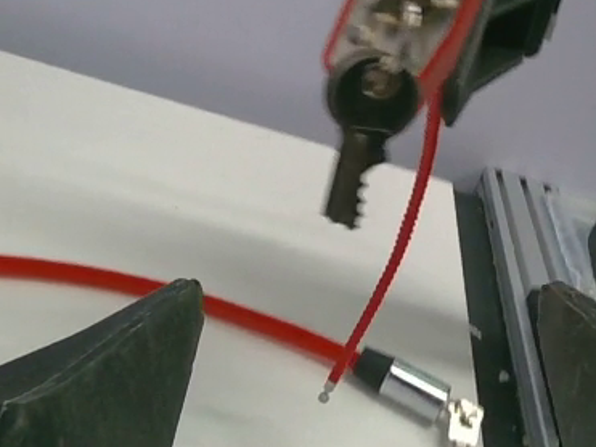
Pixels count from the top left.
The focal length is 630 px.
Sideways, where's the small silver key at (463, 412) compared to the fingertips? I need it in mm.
53 to the right
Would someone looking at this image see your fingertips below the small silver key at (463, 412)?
no
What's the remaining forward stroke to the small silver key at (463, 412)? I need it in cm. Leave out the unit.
7.1
